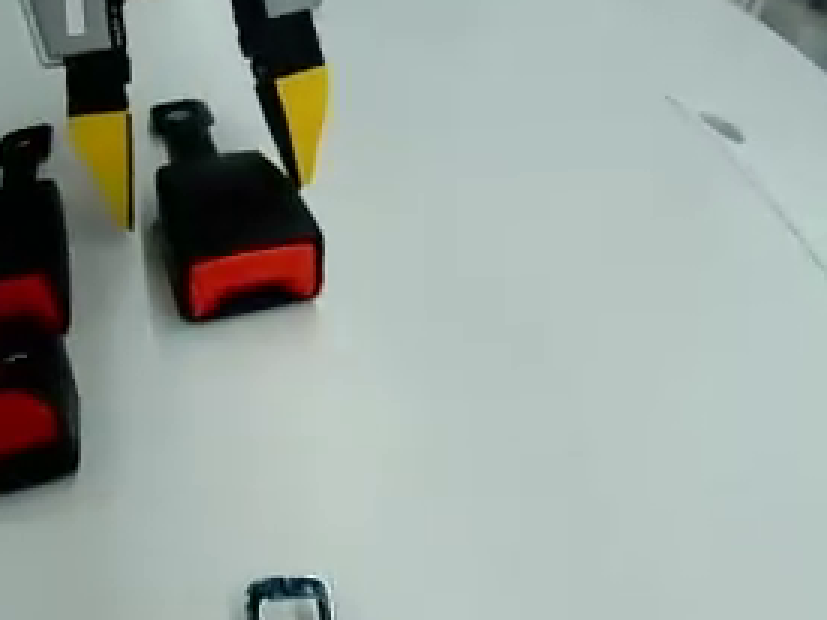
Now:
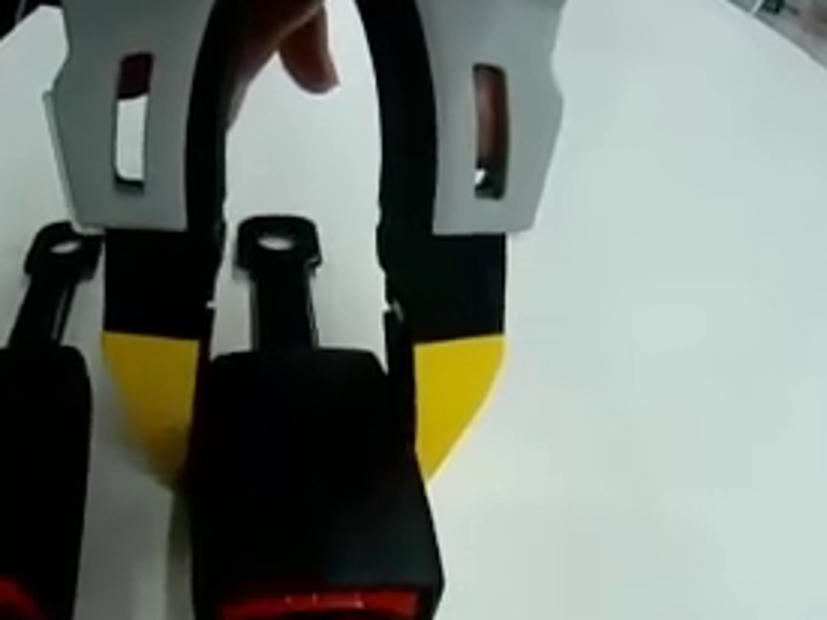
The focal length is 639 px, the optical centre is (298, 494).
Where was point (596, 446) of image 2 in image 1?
[420, 205]
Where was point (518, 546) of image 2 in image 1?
[368, 260]
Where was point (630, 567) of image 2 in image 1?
[454, 269]
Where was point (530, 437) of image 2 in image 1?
[370, 203]
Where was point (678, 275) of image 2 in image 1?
[484, 106]
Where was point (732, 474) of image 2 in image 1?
[534, 217]
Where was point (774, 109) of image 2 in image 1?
out of view
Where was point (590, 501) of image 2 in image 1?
[419, 234]
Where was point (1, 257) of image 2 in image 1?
out of view
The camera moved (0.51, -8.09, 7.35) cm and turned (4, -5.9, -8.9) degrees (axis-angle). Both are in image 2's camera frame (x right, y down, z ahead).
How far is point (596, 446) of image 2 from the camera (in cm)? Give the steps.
Match in image 1: (420, 205)
Lens distortion: too large to triangulate
Estimated depth: about 17.9 cm
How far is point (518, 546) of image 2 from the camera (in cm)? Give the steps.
Match in image 1: (368, 260)
Lens distortion: too large to triangulate
Estimated depth: about 16.2 cm
